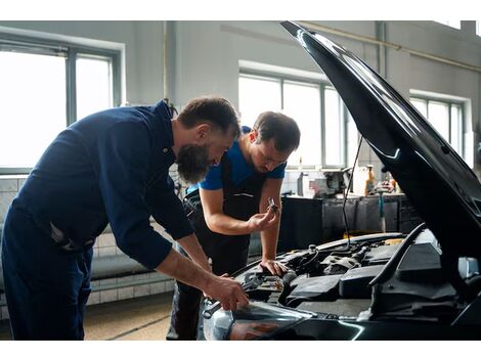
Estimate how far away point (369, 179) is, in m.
4.07
